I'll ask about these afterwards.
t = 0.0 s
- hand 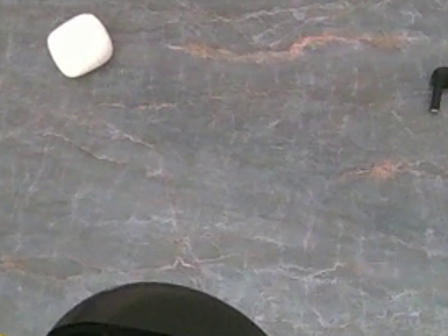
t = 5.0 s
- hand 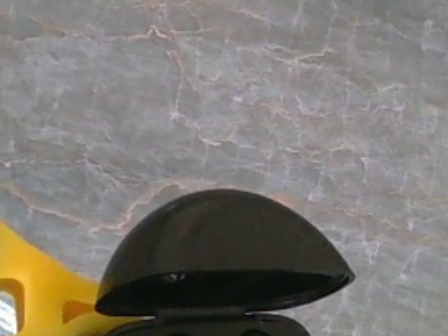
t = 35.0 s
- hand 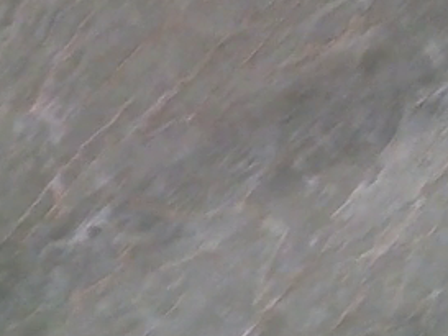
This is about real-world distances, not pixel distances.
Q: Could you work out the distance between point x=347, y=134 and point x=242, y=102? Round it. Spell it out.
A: five centimetres
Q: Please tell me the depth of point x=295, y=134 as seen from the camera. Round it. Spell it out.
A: thirty centimetres
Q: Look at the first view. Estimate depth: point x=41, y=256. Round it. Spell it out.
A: forty-five centimetres
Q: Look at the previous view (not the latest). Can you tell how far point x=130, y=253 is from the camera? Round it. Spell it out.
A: ten centimetres
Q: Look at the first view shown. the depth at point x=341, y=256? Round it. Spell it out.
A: forty-three centimetres
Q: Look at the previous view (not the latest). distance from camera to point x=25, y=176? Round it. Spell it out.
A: forty centimetres
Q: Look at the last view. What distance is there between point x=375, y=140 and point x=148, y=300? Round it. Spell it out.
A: thirteen centimetres
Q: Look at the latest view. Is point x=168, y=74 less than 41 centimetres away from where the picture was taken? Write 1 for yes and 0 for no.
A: 1
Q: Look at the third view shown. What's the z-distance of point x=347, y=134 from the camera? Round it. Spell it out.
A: twenty-nine centimetres
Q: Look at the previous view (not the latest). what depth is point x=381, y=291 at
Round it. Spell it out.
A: thirty-nine centimetres
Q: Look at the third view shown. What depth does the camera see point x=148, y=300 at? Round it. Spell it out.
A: twenty-nine centimetres
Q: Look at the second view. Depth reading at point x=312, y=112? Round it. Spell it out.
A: thirty-nine centimetres
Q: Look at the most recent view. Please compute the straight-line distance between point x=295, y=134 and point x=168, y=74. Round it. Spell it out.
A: seven centimetres
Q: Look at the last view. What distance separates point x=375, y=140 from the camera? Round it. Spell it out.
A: twenty-nine centimetres
